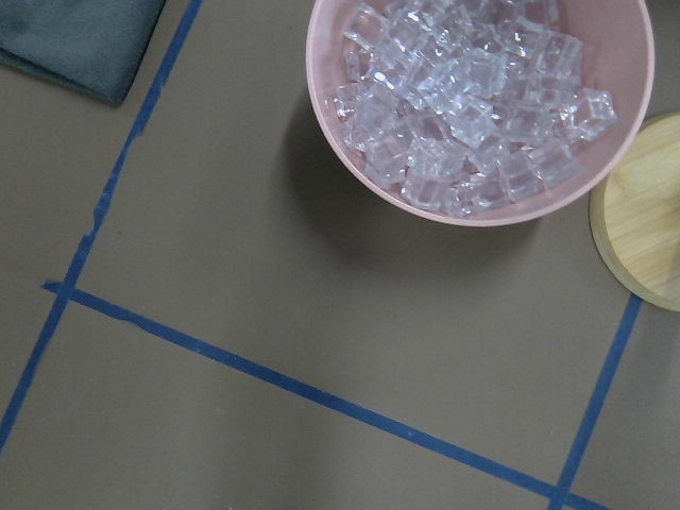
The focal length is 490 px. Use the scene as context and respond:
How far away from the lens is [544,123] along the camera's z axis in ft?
1.058

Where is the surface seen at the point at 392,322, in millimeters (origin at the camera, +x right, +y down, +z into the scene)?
(39, 52, 372)

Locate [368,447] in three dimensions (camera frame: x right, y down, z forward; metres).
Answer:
(0.020, 0.145, 0.366)

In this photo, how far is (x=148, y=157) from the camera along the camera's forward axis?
15.06 inches

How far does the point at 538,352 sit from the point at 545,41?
0.220 m

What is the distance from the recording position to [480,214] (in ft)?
1.027

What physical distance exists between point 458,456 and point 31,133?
1.353ft

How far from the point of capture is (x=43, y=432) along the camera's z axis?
370 millimetres

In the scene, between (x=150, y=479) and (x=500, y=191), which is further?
(x=150, y=479)

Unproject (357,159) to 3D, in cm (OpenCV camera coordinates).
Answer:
(1.1, -6.1, 32.1)

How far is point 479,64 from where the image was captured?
0.329 metres

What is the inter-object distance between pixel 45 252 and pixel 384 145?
0.272 m

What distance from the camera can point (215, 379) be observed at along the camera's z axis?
0.371 metres

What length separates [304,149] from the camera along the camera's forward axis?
0.381m

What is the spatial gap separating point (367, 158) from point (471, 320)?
0.483 feet

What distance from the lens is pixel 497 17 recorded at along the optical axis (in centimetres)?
33.2

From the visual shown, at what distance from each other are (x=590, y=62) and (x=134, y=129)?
13.07 inches

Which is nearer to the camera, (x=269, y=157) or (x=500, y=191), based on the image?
(x=500, y=191)

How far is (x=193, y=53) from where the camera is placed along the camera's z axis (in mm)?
388

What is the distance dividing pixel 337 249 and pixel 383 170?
0.081 m

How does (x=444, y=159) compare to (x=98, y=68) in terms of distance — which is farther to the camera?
(x=98, y=68)
